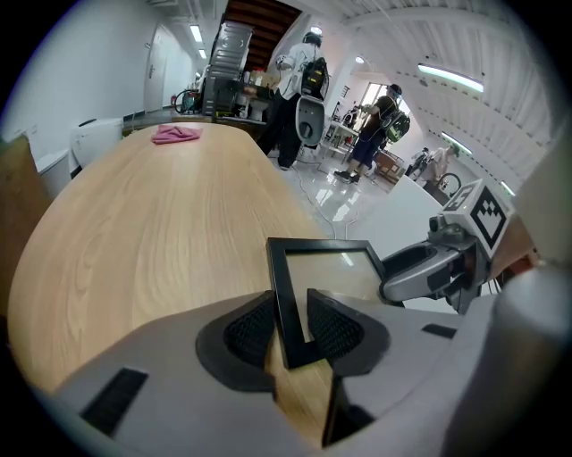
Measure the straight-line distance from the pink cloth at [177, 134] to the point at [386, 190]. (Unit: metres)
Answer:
~3.664 m
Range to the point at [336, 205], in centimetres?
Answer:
~125.4 cm
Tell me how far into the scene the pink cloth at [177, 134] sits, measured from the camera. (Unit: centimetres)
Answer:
~28.1 cm
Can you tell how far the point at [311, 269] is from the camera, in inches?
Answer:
~4.8 in
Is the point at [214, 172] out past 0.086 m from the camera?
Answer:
yes
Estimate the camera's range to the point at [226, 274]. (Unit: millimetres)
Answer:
~107 mm
